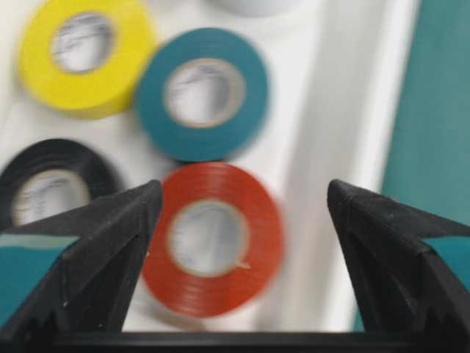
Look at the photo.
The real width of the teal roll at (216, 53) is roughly 2.7 inches.
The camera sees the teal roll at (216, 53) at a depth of 9.4 inches.
